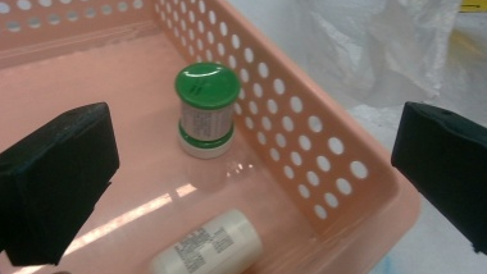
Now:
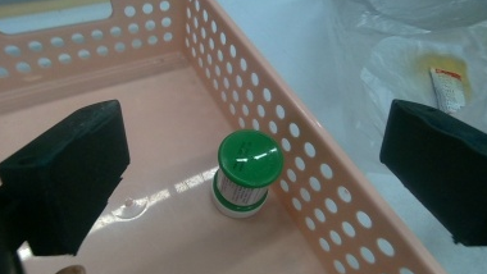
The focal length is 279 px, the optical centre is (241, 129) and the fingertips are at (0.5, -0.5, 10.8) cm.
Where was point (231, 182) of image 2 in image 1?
[188, 107]
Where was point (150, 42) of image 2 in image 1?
[120, 9]
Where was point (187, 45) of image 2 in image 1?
[157, 11]
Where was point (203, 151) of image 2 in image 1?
[173, 102]
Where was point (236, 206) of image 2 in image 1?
[201, 143]
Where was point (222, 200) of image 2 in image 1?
[187, 138]
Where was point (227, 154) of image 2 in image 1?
[182, 79]
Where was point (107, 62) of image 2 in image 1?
[78, 28]
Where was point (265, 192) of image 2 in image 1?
[231, 128]
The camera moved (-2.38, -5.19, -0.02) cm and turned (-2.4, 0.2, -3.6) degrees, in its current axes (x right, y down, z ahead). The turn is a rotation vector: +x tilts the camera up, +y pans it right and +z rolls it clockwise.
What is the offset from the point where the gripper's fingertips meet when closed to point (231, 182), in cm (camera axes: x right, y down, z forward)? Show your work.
Match in image 1: (188, 107)
Lens distortion: small
With the camera's turn undone = (188, 107) rotated by (2.4, -0.2, 3.6) degrees = (189, 92)
Disparity in y = 92 − 182 = -90 px
Pixels from centre = 92 − 129 = -37 px
Depth = (focal length × move down − pixels from centre × move ahead) / disparity = (279 × (-5.19) − (-37) × (-0.02)) / (-90) = (-1448.01 − 0.74) / (-90) = -1448.75 / (-90) = 16.1 cm
Right of the camera = (x − centre x) × depth / focal length = (231 − 241) × 16.1 / 279 = -0.6 cm
Down from the camera = (y − centre y) × depth / focal length = (182 − 129) × 16.1 / 279 = 3.1 cm
Offset = (right, down, depth) − fingertips = (-0.6, 3.1, 16.1) − (0.5, -0.5, 10.8) = (-1.1, 3.6, 5.3) cm
Between the fingers? no
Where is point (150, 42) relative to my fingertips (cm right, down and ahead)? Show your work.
Match in image 1: (120, 9)
Lens distortion: small
With the camera's turn undone = (120, 9) rotated by (2.4, -0.2, 3.6) degrees = (125, -13)
Disparity in y = -13 − 42 = -55 px
Pixels from centre = -13 − 129 = -142 px
Depth = (focal length × move down − pixels from centre × move ahead) / disparity = (279 × (-5.19) − (-142) × (-0.02)) / (-55) = (-1448.01 − 2.84) / (-55) = -1450.85 / (-55) = 26.4 cm
Right of the camera = (x − centre x) × depth / focal length = (150 − 241) × 26.4 / 279 = -8.6 cm
Down from the camera = (y − centre y) × depth / focal length = (42 − 129) × 26.4 / 279 = -8.2 cm
Offset = (right, down, depth) − fingertips = (-8.6, -8.2, 26.4) − (0.5, -0.5, 10.8) = (-9.1, -7.7, 15.6) cm
Between the fingers? no
